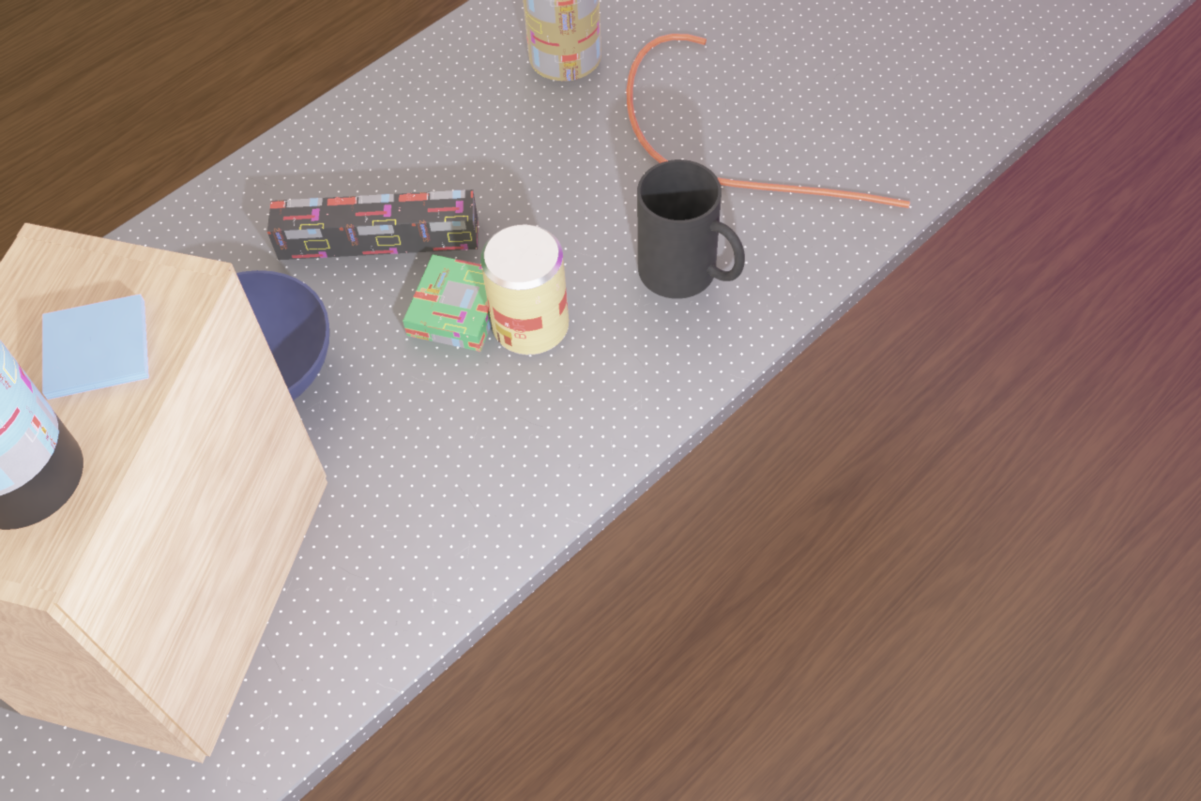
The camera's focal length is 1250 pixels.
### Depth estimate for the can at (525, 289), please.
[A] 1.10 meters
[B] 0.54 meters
[A] 1.10 meters

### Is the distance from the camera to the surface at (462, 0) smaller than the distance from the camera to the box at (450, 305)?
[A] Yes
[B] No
[B] No

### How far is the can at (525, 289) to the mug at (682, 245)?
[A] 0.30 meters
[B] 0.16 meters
[B] 0.16 meters

